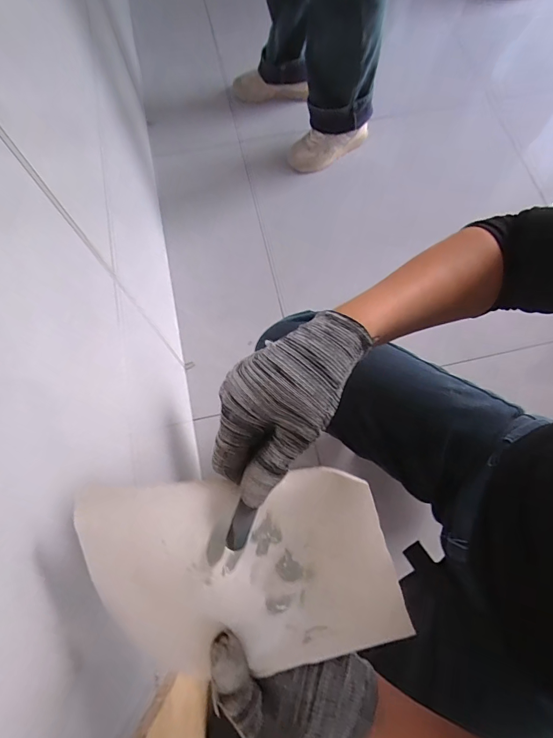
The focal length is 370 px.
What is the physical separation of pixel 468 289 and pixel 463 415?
0.822 feet

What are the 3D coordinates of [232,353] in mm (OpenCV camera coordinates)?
(-107, -38, 890)

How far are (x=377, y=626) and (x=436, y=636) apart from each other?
0.902 ft

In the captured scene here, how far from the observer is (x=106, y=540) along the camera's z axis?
0.224m

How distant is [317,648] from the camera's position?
0.814ft

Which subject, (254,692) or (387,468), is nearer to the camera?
(254,692)

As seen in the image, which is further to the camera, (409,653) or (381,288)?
(409,653)

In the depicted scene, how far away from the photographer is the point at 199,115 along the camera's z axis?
107.9 centimetres

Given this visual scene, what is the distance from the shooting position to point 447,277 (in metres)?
0.292

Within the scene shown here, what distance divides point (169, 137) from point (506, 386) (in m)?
1.160

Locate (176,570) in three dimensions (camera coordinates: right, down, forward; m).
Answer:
(-0.062, 0.126, 0.230)

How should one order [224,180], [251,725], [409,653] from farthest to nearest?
[224,180] > [409,653] > [251,725]

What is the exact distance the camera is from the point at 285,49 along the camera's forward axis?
3.198 ft

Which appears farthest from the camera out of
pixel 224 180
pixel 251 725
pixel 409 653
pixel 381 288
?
pixel 224 180

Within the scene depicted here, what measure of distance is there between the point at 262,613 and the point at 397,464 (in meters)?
0.343

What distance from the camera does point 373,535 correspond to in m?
0.299

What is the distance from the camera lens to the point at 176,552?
230 millimetres

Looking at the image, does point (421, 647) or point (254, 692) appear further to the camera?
point (421, 647)

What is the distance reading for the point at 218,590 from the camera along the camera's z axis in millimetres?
235

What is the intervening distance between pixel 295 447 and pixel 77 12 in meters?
0.813

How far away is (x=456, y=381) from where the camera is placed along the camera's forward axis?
52.9 centimetres

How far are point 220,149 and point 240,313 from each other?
1.768ft

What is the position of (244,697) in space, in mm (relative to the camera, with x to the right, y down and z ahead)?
(-19, 193, 215)
